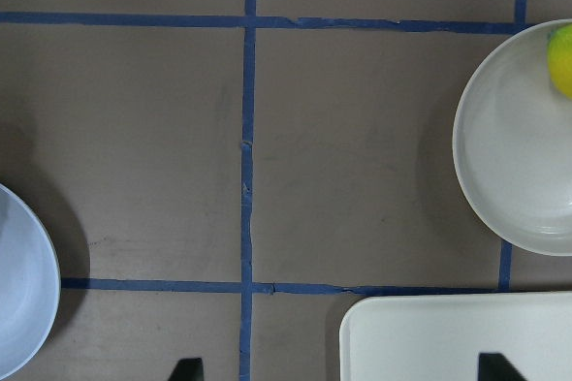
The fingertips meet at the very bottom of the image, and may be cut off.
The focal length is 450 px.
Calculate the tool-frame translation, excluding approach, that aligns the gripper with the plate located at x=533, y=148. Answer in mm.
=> right 194 mm; up 84 mm
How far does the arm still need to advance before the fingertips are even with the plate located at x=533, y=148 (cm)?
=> 25.2 cm
